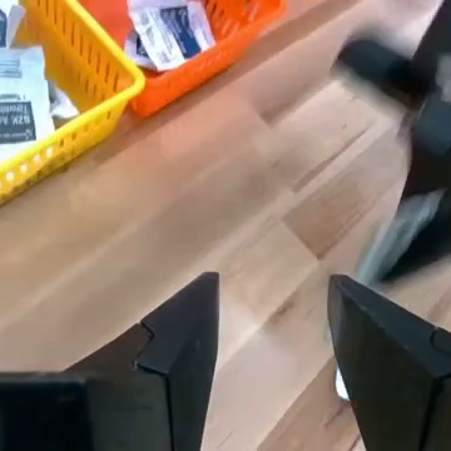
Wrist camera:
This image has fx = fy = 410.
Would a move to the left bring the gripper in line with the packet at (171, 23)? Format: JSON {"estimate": true}
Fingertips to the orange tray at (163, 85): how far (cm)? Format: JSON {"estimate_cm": 15.9}
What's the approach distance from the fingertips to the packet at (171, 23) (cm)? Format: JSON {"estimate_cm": 20.0}
